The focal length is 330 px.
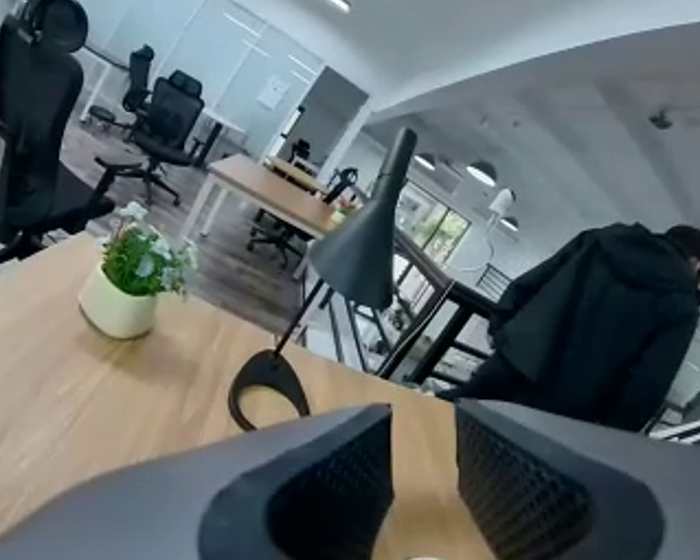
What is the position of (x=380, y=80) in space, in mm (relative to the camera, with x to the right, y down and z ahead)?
(382, -3109, 4590)

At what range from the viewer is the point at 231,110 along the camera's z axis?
4.64m

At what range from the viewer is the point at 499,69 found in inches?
61.26

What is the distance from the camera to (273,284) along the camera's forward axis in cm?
276.7

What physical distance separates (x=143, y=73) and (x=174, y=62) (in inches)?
40.04

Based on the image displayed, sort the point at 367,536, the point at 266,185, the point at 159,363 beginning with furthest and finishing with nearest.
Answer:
the point at 266,185, the point at 159,363, the point at 367,536

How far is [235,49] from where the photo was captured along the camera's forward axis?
14.047 ft

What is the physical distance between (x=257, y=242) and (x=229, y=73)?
3.12 meters

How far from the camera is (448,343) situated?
1356 mm

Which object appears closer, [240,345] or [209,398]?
[209,398]

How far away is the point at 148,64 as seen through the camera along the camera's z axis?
3.43 m

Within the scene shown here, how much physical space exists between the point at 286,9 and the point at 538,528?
5.81 m

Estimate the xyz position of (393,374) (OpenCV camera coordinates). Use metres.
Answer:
(0.174, 0.396, 1.365)

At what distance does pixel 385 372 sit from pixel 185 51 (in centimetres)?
532.3

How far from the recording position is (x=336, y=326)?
213.9 centimetres

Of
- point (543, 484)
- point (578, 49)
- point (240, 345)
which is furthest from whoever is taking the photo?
point (578, 49)

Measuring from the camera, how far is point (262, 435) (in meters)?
0.09

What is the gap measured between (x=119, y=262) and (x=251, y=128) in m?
5.05

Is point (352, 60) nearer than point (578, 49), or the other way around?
point (578, 49)

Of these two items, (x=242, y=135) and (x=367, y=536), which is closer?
(x=367, y=536)

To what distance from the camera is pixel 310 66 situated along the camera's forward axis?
4533 mm

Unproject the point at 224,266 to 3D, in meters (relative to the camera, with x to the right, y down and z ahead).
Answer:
(-0.977, -0.089, 2.594)

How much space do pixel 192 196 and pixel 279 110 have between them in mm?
2281
